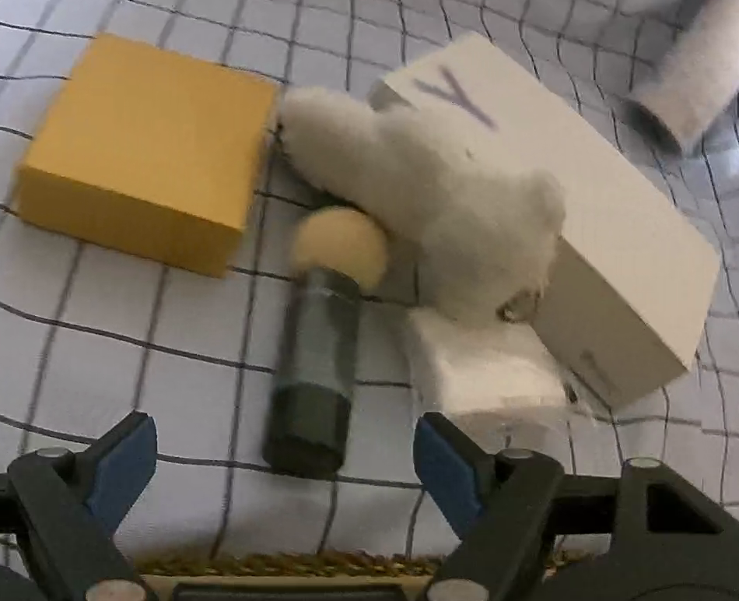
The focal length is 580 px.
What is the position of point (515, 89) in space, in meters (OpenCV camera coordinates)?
(0.074, -0.103, 0.268)

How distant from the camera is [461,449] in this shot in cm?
11.5

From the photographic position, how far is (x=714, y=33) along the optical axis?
1.150 feet

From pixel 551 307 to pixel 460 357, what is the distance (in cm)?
6.6

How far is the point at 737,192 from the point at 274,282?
38.5cm

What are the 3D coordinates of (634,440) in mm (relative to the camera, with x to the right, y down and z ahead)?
(127, 65, 250)

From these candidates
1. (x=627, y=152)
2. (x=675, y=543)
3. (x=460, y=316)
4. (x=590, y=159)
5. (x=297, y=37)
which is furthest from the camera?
(x=627, y=152)

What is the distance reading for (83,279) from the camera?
19.5cm

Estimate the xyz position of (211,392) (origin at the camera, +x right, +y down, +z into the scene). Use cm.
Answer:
(-5.4, 3.2, 19.4)

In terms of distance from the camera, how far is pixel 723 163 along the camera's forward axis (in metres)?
0.398

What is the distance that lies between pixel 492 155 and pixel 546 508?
179 millimetres

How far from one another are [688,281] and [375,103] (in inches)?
6.56

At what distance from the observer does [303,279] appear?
0.688ft

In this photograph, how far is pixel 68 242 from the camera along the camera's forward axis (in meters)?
0.199

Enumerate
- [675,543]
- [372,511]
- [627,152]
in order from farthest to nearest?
[627,152], [372,511], [675,543]

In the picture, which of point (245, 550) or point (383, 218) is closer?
point (245, 550)

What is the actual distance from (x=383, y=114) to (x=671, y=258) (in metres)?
0.157

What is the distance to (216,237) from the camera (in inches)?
7.83

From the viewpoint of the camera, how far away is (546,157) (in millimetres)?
247

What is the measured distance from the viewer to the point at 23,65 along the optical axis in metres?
0.229

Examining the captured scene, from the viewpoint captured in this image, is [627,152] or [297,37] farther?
[627,152]

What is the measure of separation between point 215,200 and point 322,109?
0.164 feet

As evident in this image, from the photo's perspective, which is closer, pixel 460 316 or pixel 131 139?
pixel 131 139
